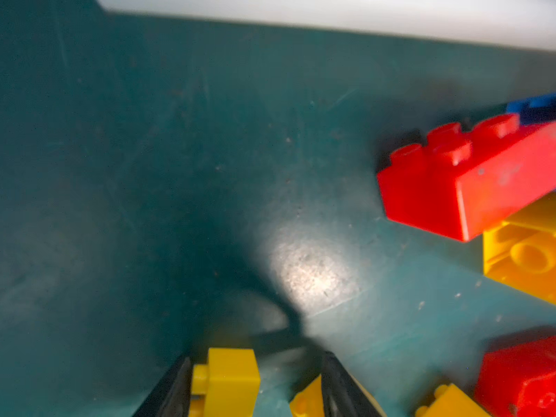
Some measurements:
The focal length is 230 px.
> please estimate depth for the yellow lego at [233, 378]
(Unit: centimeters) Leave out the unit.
8
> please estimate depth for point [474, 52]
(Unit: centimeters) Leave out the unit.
9
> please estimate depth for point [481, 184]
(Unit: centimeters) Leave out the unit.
7
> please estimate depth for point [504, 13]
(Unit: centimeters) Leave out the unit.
9
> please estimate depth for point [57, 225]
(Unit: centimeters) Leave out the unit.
7
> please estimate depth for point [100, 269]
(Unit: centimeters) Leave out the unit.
7
